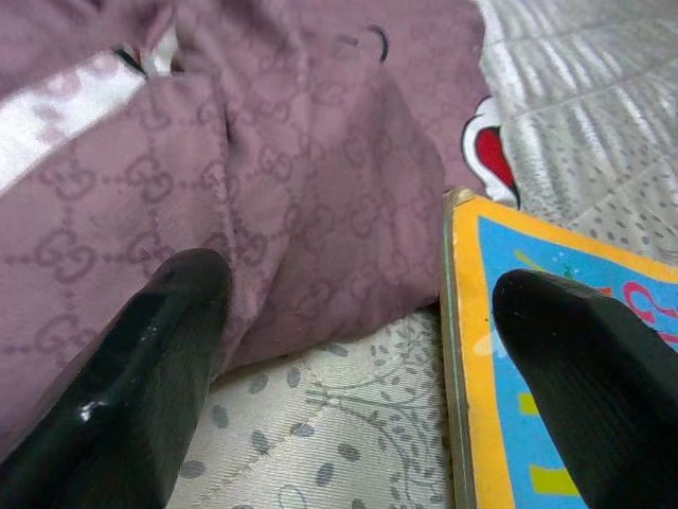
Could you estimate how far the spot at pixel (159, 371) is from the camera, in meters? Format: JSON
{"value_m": 0.063}

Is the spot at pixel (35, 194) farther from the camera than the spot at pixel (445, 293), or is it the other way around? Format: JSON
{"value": "spot at pixel (445, 293)"}

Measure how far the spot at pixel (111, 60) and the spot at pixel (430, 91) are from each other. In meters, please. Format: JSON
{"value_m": 0.199}

